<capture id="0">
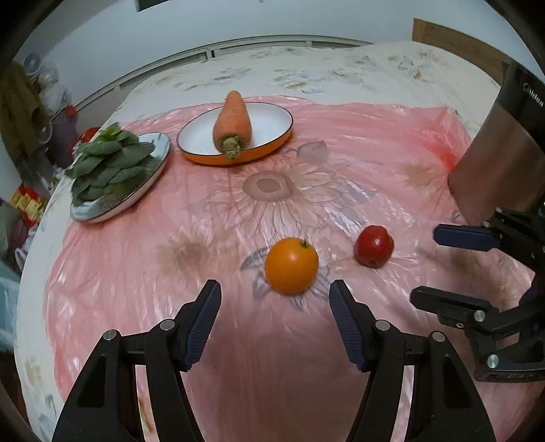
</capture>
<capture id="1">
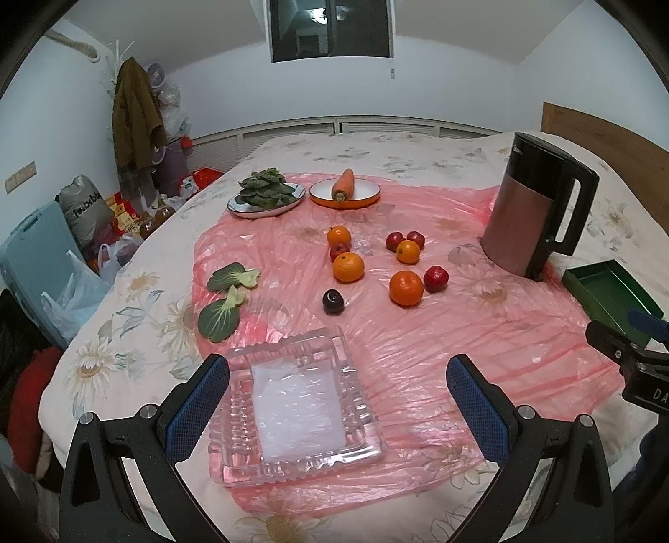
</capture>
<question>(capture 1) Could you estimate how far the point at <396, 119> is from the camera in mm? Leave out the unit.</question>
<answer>1725</answer>
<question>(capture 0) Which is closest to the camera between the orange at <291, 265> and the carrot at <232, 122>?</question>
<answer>orange</answer>
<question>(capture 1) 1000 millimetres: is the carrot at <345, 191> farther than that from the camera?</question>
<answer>No.</answer>
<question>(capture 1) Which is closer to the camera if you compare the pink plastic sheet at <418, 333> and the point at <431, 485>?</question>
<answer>point at <431, 485></answer>
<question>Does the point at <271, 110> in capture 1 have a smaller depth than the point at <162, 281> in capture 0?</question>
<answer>No.</answer>
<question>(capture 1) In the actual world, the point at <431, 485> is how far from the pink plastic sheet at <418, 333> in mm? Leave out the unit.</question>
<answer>170</answer>
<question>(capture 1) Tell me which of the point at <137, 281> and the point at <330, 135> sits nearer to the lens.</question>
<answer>point at <137, 281></answer>
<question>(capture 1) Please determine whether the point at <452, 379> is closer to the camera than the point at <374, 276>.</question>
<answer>Yes.</answer>
